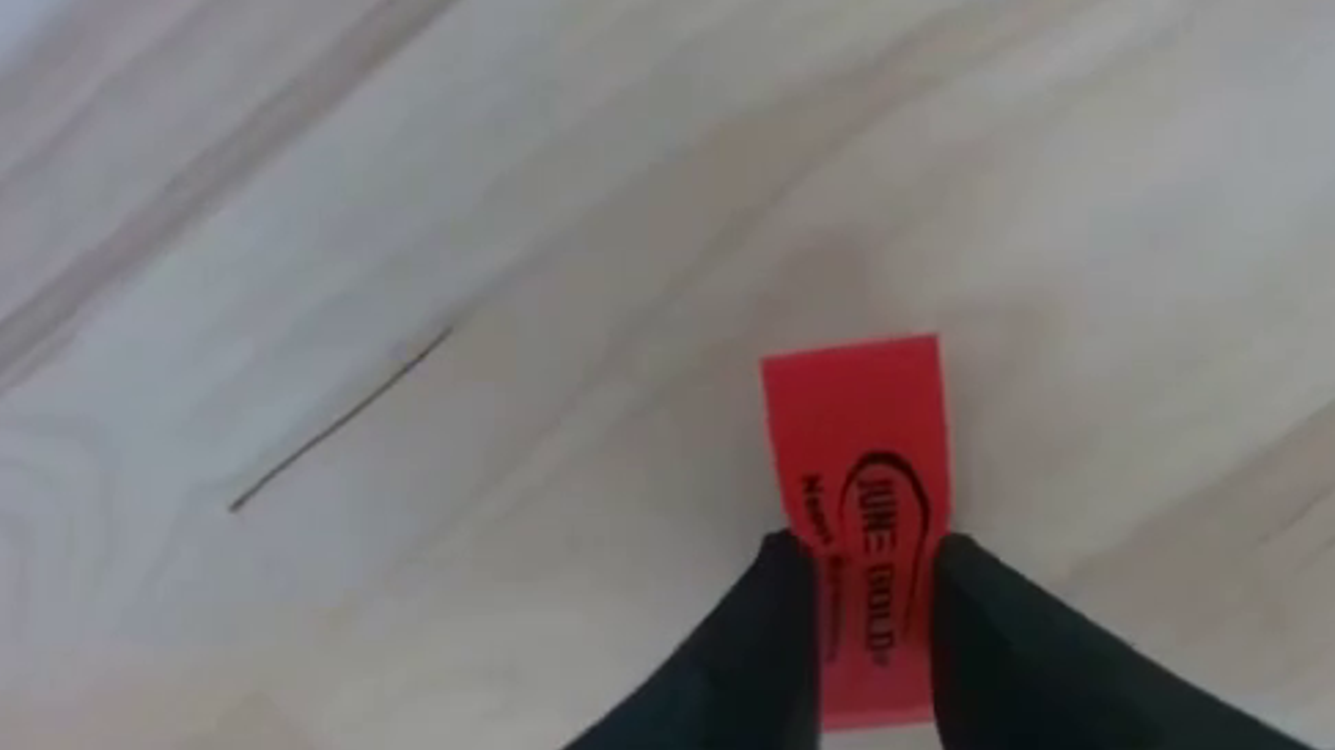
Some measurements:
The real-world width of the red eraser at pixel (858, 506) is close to 0.7 inches.
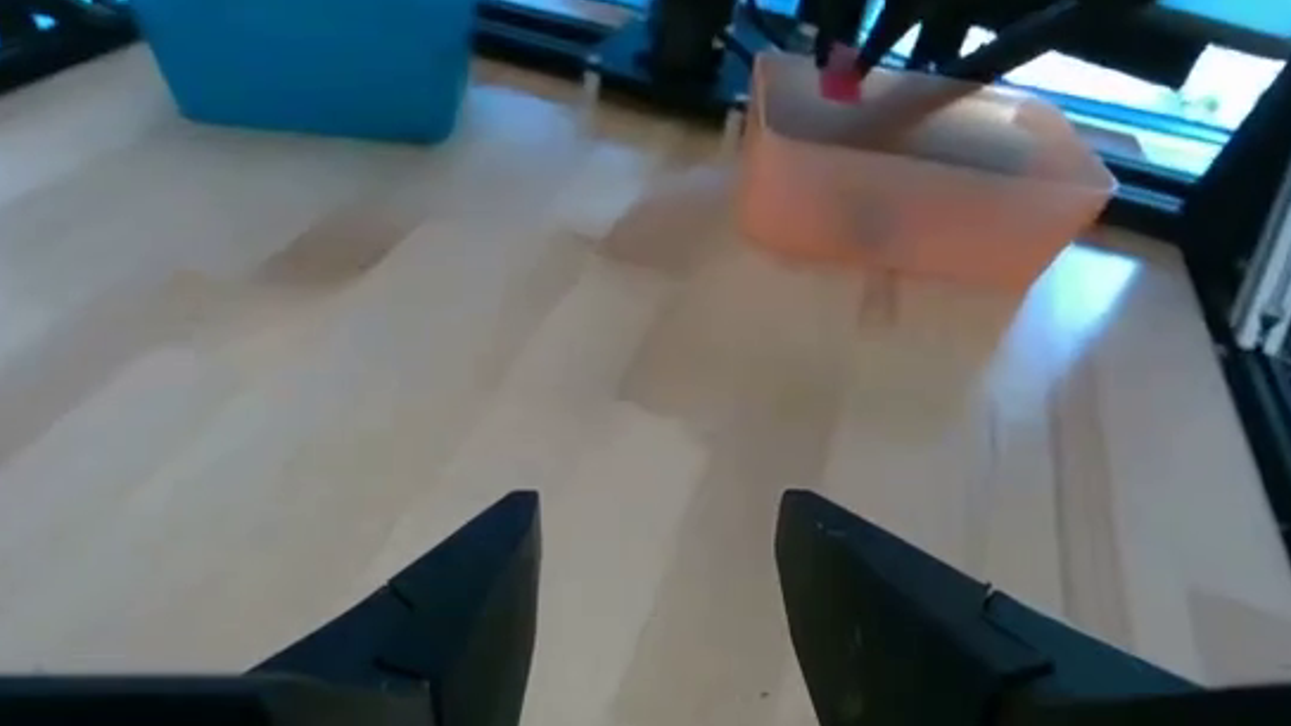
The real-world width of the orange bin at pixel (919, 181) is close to 7.4 inches.
